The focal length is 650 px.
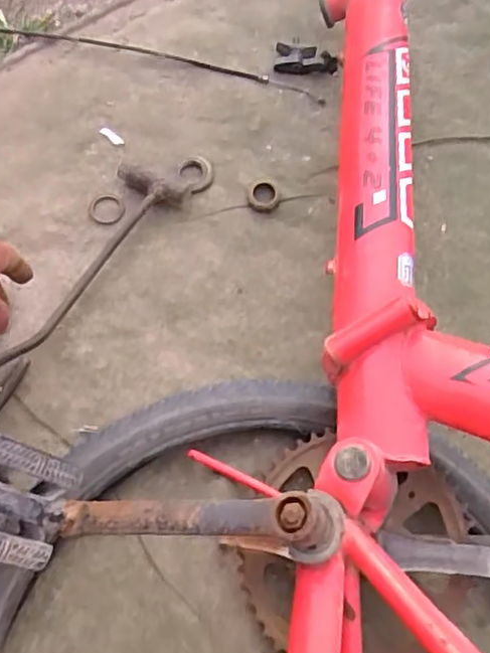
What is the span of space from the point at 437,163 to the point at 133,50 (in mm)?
361

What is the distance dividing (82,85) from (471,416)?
543 mm

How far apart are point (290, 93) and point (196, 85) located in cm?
10.3

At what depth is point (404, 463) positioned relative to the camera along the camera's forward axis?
0.455 m

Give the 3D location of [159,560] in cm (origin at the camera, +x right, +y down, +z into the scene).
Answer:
(-6.7, 18.1, 52.6)

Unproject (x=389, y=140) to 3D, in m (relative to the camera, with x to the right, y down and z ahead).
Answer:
(0.126, -0.162, 0.559)

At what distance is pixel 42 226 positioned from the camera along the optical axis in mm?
633

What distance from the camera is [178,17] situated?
2.414 ft

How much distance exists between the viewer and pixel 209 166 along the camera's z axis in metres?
0.654

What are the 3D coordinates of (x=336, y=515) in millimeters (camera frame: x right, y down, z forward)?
(58, 120, 432)

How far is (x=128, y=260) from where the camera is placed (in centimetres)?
61.7

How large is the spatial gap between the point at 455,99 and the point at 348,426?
412mm

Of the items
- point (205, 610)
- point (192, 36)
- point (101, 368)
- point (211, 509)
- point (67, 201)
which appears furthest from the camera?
point (192, 36)

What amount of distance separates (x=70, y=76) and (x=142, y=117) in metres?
0.109

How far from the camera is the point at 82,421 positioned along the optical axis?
1.865ft

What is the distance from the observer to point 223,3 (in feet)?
2.378

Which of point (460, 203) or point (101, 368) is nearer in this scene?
point (101, 368)

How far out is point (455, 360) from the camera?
1.516 ft

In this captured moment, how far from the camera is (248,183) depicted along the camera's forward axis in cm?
64.8

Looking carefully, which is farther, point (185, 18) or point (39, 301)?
point (185, 18)

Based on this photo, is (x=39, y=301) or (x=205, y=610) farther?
(x=39, y=301)

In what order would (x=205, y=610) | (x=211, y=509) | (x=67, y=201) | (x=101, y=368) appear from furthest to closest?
(x=67, y=201) → (x=101, y=368) → (x=205, y=610) → (x=211, y=509)

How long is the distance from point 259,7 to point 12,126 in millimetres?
309
